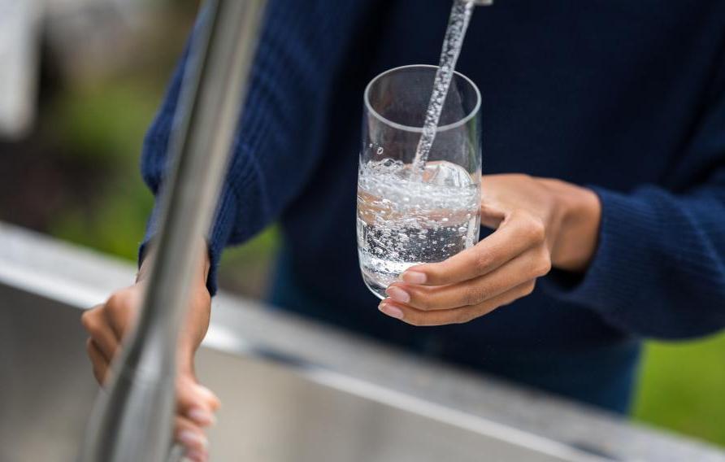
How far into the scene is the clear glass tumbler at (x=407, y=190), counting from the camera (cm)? approximately 84.6 centimetres
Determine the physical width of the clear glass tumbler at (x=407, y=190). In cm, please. approximately 7.0 centimetres
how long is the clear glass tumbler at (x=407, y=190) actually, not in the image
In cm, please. approximately 13.6 centimetres
